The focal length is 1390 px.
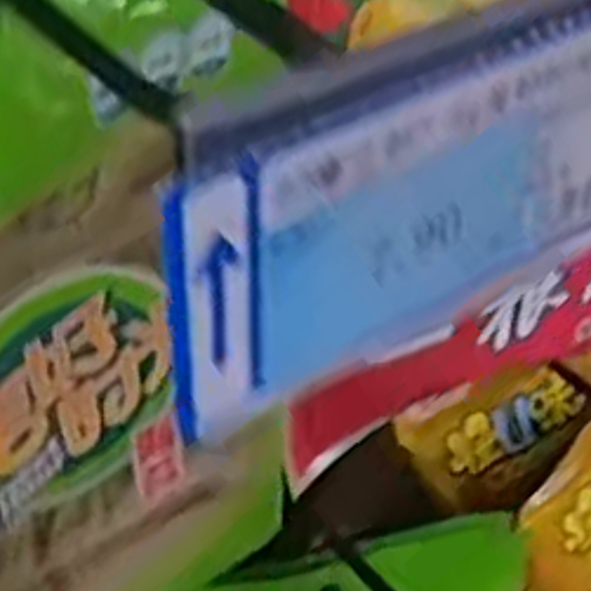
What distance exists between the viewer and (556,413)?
26.30 inches

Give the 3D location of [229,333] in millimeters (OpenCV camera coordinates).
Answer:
(-8, 4, 165)

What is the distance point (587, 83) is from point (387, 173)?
0.034 m

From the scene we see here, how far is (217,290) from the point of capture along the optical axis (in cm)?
16.0

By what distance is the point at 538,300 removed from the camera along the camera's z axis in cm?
45.3

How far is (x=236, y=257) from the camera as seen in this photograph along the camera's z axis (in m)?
0.159

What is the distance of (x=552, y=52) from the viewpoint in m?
0.173

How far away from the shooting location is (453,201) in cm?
17.9

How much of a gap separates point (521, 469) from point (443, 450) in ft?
0.146

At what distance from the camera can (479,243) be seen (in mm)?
188

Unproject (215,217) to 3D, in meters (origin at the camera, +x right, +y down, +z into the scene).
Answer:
(-0.009, -0.009, 0.154)

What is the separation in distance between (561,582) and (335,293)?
0.481 metres

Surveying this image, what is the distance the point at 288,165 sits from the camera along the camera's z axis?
15.6 cm

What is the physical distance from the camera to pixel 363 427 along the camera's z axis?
1.558 feet

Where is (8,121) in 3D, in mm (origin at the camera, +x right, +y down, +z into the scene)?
(-60, -36, 293)

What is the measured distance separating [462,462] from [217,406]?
493 millimetres

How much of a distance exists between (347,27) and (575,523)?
0.312 m
